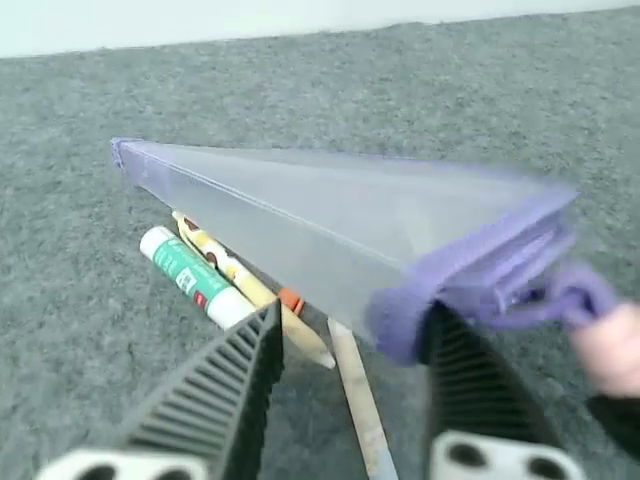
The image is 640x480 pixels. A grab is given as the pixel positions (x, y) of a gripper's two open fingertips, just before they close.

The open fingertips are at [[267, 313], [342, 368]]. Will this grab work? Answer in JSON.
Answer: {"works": false, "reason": "blocked"}

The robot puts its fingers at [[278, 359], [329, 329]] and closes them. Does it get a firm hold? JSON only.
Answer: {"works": true}

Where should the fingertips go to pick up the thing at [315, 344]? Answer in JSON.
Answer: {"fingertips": [[283, 366], [321, 322]]}

